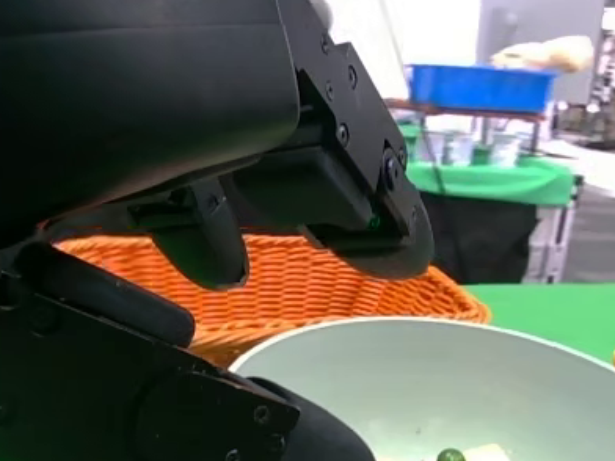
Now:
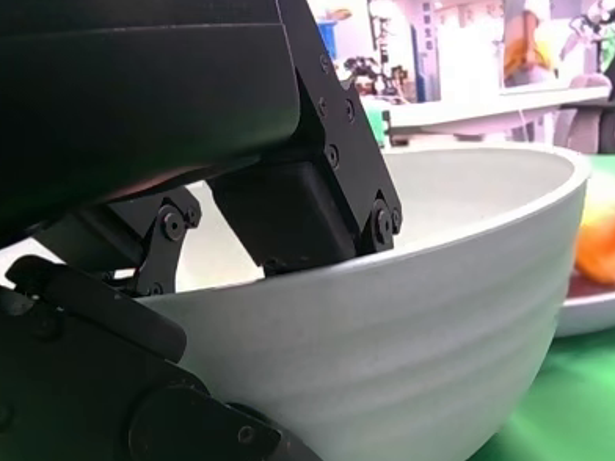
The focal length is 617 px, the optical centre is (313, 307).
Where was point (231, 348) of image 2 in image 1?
out of view
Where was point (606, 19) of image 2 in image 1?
out of view
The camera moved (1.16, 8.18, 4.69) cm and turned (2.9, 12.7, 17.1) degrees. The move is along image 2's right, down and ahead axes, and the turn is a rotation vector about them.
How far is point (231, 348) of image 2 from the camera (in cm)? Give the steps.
In image 1: out of view, so can't triangulate
Depth by eye ≈ 13.5 cm
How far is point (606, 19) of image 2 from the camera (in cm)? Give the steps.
In image 1: out of view, so can't triangulate
Depth by eye ≈ 228.6 cm
